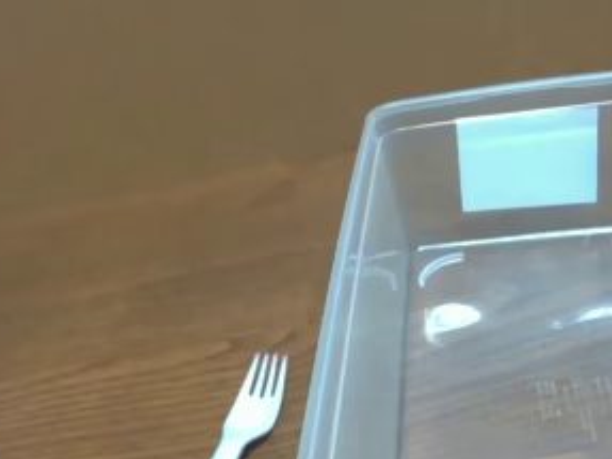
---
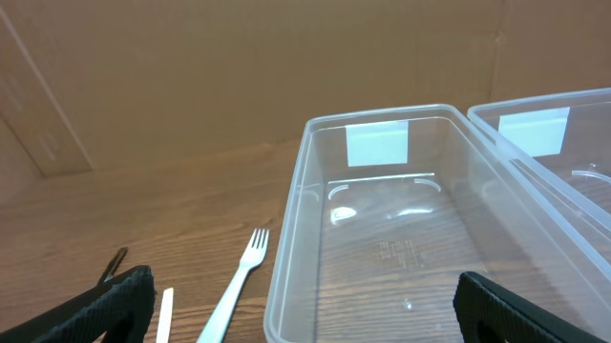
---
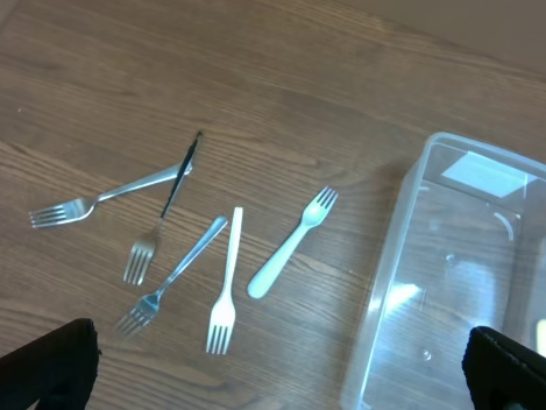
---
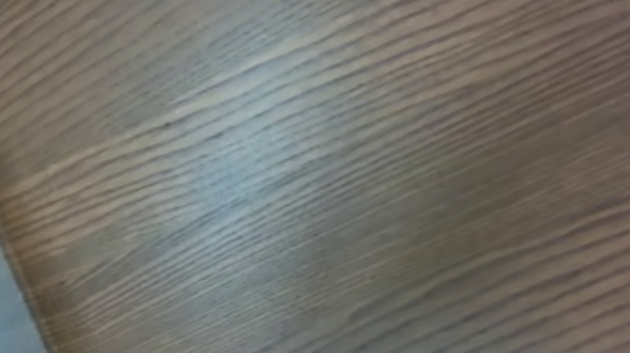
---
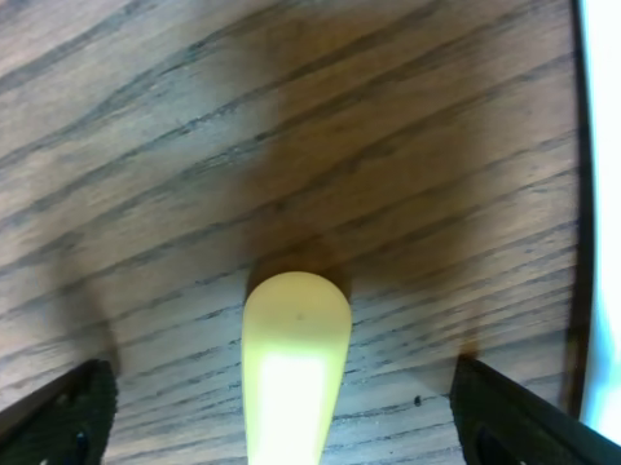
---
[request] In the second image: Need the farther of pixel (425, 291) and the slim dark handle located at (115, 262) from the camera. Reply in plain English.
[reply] Between pixel (425, 291) and the slim dark handle located at (115, 262), the greater distance from the camera belongs to the slim dark handle located at (115, 262).
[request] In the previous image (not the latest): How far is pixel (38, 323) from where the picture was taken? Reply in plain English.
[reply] The z-distance from the camera to pixel (38, 323) is 36.3 centimeters.
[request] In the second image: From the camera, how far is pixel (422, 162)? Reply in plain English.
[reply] The depth of pixel (422, 162) is 41.0 centimeters.
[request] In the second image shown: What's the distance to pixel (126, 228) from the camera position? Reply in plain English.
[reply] The camera sees pixel (126, 228) at a depth of 43.8 centimeters.
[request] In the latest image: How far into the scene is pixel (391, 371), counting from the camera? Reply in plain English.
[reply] Pixel (391, 371) is at a depth of 9.7 centimeters.
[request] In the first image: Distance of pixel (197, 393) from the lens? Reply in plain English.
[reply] Measured from the camera, pixel (197, 393) is 37.6 centimeters away.
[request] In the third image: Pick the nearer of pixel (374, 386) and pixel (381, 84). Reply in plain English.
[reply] Out of pixel (374, 386) and pixel (381, 84), closest to the camera is pixel (374, 386).
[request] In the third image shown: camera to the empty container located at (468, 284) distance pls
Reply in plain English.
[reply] The estimated depth of the empty container located at (468, 284) from the camera is 45.0 centimeters.
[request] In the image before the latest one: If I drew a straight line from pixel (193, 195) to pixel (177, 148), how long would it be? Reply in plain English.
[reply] The distance from pixel (193, 195) to pixel (177, 148) is 3.1 centimeters.
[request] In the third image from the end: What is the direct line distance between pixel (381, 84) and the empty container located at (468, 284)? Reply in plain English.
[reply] The distance from pixel (381, 84) to the empty container located at (468, 284) is 28.8 centimeters.
